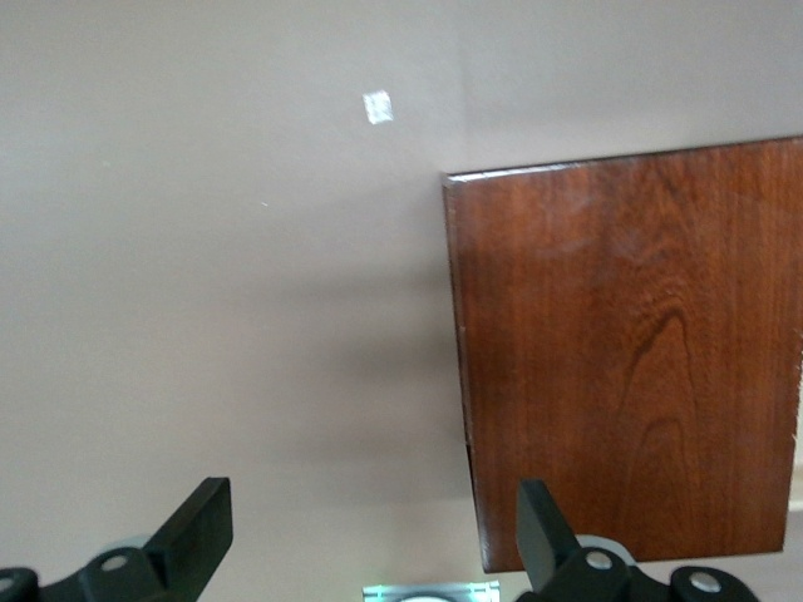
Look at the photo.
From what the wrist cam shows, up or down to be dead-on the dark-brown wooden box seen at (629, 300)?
up
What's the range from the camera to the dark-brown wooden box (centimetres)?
35.6 centimetres
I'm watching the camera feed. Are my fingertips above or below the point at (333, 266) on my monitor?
below
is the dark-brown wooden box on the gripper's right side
yes
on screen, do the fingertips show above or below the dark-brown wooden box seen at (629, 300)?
below
